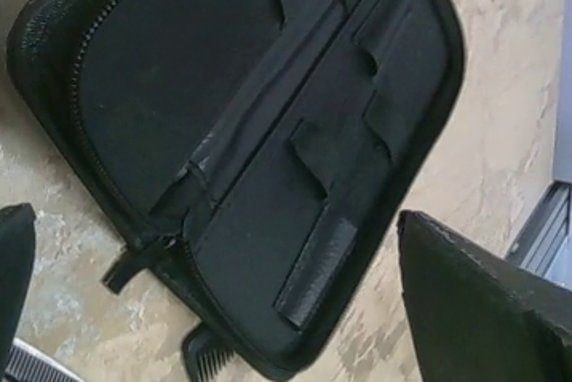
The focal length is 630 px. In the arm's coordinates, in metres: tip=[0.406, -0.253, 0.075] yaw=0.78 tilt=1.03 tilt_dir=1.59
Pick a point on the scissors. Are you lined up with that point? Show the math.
Scissors: pixel (37, 374)
Where the gripper would land, going straight down: (89, 184)
Offset right in the image ≈ -0.013 m
Offset up in the image ≈ -0.059 m
Image right, in the arm's axes = (cos(yaw), sin(yaw)) = (cos(0.78), sin(0.78)) = (0.711, 0.703)
Image up, in the arm's axes = (-sin(yaw), cos(yaw)) = (-0.703, 0.711)
Move = offset right × image right + offset up × image up = -0.013 × (0.711, 0.703) + (-0.059) × (-0.703, 0.711) = (0.032, -0.051) m
Goal = tip + move = (0.406, -0.253) + (0.032, -0.051) = (0.438, -0.304) m
Distance to move = √(0.032² + (-0.051)²) = 0.060 m
Lined up (within 0.02 m)? 0.060 ≥ 0.02, so no
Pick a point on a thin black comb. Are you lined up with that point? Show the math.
Thin black comb: pixel (203, 354)
Where the gripper would land, going straight down: (89, 184)
Offset right in the image ≈ 0.065 m
Offset up in the image ≈ -0.089 m
Image right, in the arm's axes = (cos(yaw), sin(yaw)) = (cos(0.78), sin(0.78)) = (0.711, 0.703)
Image up, in the arm's axes = (-sin(yaw), cos(yaw)) = (-0.703, 0.711)
Move = offset right × image right + offset up × image up = 0.065 × (0.711, 0.703) + (-0.089) × (-0.703, 0.711) = (0.109, -0.018) m
Goal = tip + move = (0.406, -0.253) + (0.109, -0.018) = (0.515, -0.271) m
Distance to move = √(0.109² + (-0.018)²) = 0.110 m
Lined up (within 0.02 m)? 0.110 ≥ 0.02, so no
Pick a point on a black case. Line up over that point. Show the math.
Black case: pixel (240, 66)
Where the gripper would land, going straight down: (89, 184)
Offset right in the image ≈ 0.074 m
Offset up in the image ≈ 0.029 m
Image right, in the arm's axes = (cos(yaw), sin(yaw)) = (cos(0.78), sin(0.78)) = (0.711, 0.703)
Image up, in the arm's axes = (-sin(yaw), cos(yaw)) = (-0.703, 0.711)
Move = offset right × image right + offset up × image up = 0.074 × (0.711, 0.703) + 0.029 × (-0.703, 0.711) = (0.032, 0.073) m
Goal = tip + move = (0.406, -0.253) + (0.032, 0.073) = (0.438, -0.180) m
Distance to move = √(0.032² + 0.073²) = 0.080 m
Lined up to begin with (within 0.02 m)? 0.080 ≥ 0.02, so no
